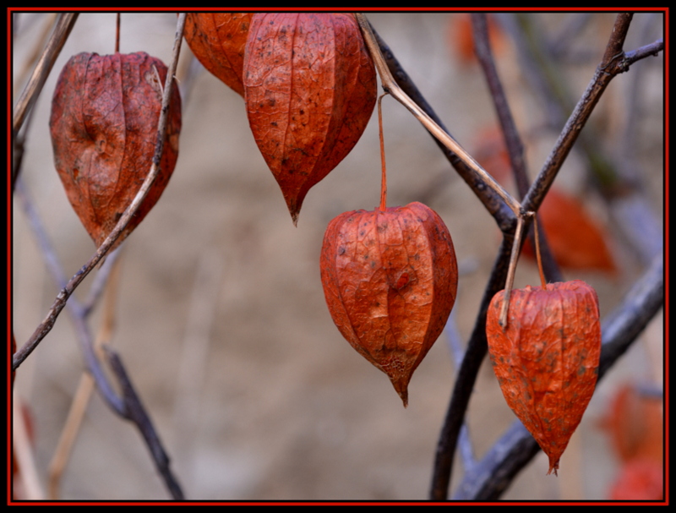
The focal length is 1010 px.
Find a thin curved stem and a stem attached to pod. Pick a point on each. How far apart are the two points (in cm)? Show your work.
Thin curved stem: at (123, 218), depth ≈ 24.9 cm
Stem attached to pod: at (382, 157), depth ≈ 25.5 cm
Offset in the image plane ≈ 6.6 cm
Depth offset = 25.5 − 24.9 = 0.6 cm
Total distance = √(offset in the image plane² + depth offset²) = √(6.6² + 0.6²) = 6.6 cm
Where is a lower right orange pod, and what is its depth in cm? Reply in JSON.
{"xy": [547, 357], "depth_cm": 23.8}
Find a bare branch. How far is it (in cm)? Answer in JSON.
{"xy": [498, 279], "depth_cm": 30.2}
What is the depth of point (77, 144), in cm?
27.5
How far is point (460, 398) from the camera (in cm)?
32.5
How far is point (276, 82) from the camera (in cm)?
24.4
